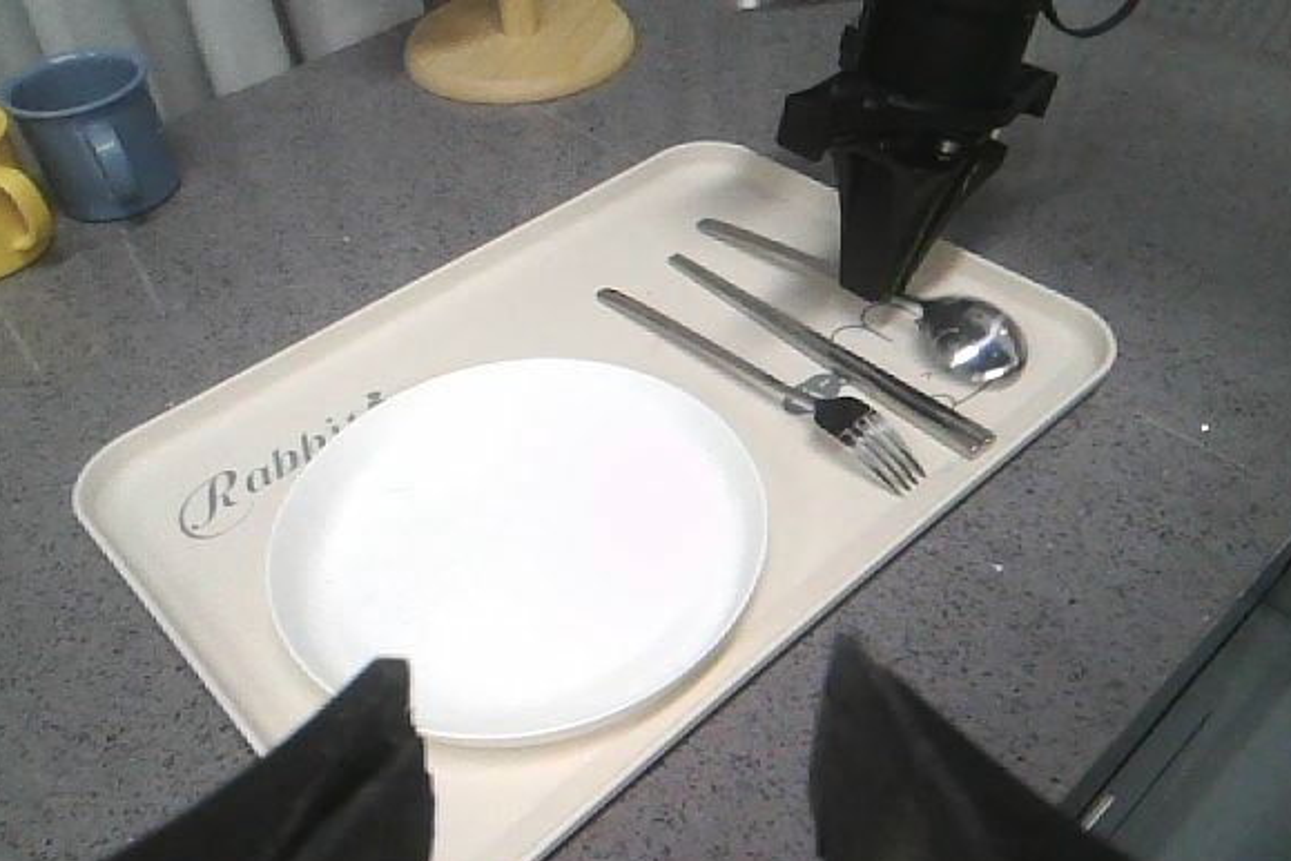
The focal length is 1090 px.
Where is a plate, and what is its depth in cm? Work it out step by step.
Position in the image: (516, 547)
Edges: (268, 552), (765, 552)
Size in the image = 765 − 268 = 497 px
Actual size ≈ 18.0 cm
Depth = focal length × actual size / size in the image = 1090 × 18.0 / 497 = 39.5 cm
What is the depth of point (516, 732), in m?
0.35
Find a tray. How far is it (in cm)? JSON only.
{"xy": [181, 569], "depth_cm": 42.1}
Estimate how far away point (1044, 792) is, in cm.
33.7
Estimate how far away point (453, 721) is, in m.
0.36
